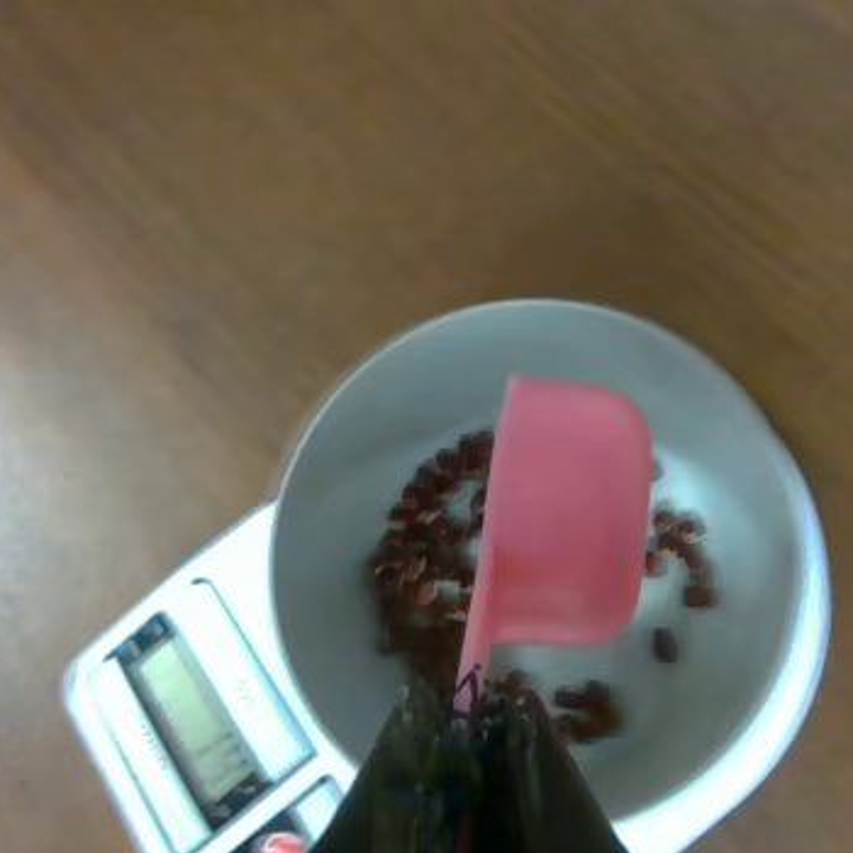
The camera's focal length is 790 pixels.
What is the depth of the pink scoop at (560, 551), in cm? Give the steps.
True size ≈ 3.8 cm
Edges: (546, 644), (587, 387)
Size in the image = √((587 - 546)² + (644 - 387)²) = 260 px
Depth = focal length × true size / size in the image = 790 × 3.8 / 260 = 11.5 cm
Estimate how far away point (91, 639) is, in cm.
27.4
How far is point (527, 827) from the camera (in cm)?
6.1
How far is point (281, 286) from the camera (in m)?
0.31
